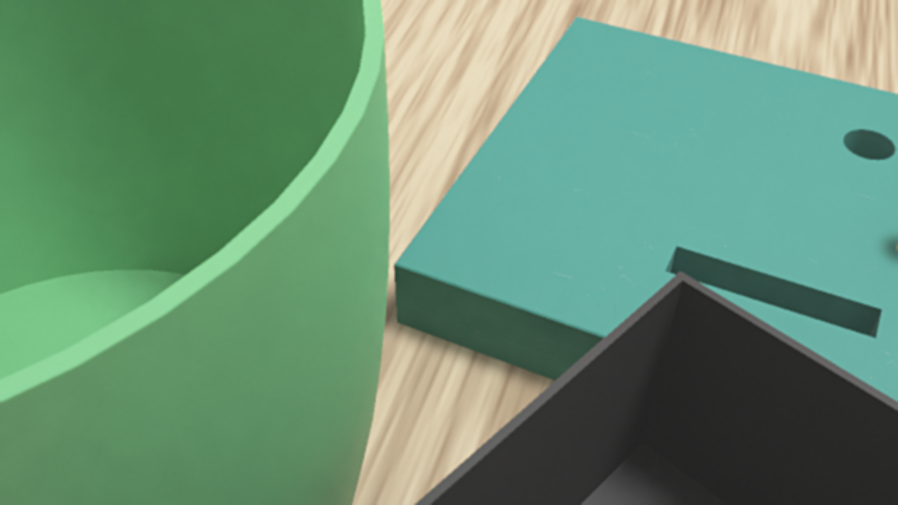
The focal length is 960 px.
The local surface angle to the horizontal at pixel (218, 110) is 85°.
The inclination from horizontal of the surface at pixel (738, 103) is 0°.
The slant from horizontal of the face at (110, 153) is 82°.
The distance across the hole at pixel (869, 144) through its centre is 1.8 cm.
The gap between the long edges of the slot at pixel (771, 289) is 1.2 cm.
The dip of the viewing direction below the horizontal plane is 44°.
